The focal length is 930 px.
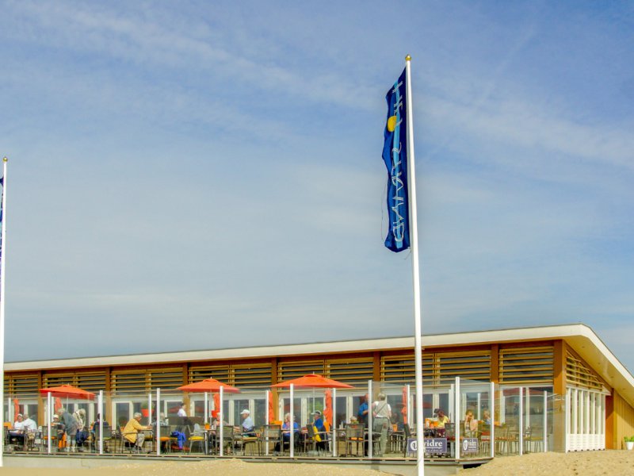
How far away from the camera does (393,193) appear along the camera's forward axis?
17.0m

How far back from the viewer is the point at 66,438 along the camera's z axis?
960 inches

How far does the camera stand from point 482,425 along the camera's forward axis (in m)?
19.6

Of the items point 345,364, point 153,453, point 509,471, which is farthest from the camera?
point 345,364

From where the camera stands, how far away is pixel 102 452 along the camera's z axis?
76.6ft

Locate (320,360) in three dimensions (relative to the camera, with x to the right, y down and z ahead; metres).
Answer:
(0.11, 3.80, 28.92)

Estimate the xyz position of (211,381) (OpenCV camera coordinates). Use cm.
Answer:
(-291, 396, 2562)

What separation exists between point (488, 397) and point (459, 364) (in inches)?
272

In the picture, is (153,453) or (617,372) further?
(617,372)

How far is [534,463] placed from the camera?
1816 centimetres

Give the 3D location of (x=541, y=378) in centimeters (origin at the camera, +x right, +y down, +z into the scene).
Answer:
(606, 379, 2511)

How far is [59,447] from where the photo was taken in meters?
24.5

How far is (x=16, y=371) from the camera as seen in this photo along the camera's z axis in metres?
35.6

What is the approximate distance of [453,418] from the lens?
19375mm

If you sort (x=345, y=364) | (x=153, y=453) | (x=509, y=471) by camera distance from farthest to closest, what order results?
(x=345, y=364) → (x=153, y=453) → (x=509, y=471)

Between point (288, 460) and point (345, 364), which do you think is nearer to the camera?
point (288, 460)

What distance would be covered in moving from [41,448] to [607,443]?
18364mm

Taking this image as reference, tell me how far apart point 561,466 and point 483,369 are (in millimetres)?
8617

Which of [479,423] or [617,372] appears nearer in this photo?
[479,423]

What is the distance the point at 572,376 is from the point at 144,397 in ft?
39.5

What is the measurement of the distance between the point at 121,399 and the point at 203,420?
8.44 feet

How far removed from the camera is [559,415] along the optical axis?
22.8 metres

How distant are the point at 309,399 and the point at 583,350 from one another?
9791mm
